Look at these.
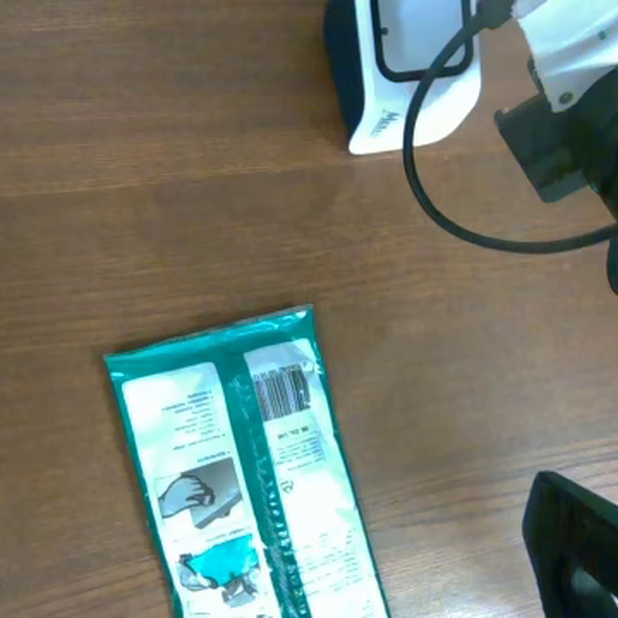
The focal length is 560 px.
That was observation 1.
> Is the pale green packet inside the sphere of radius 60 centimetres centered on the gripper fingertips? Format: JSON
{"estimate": true}
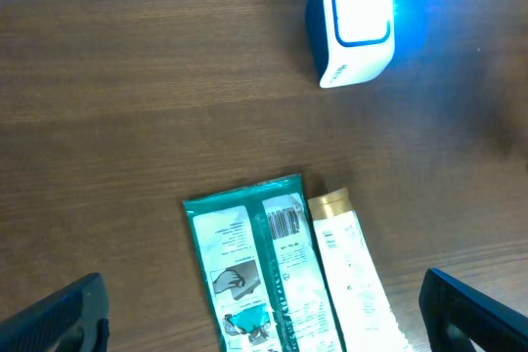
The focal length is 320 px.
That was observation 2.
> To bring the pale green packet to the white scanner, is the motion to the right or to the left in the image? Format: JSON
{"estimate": "right"}
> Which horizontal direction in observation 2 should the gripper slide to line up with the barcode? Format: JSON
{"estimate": "right"}
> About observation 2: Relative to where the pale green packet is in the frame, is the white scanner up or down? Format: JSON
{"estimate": "up"}
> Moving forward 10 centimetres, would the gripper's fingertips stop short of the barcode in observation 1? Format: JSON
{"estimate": true}
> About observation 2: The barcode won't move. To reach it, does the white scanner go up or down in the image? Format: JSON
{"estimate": "down"}
